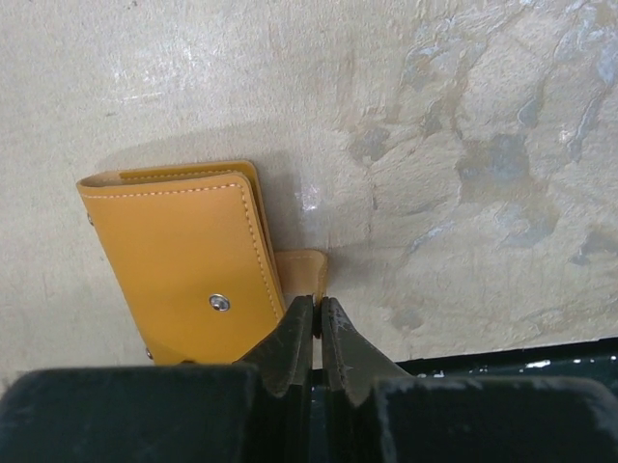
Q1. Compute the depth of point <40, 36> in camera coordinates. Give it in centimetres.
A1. 15.6

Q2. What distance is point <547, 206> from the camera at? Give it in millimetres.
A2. 151

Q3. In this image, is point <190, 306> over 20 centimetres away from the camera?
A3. no

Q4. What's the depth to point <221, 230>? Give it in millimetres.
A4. 147

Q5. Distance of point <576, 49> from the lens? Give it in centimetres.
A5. 12.8

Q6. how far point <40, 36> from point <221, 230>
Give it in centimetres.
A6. 9.9

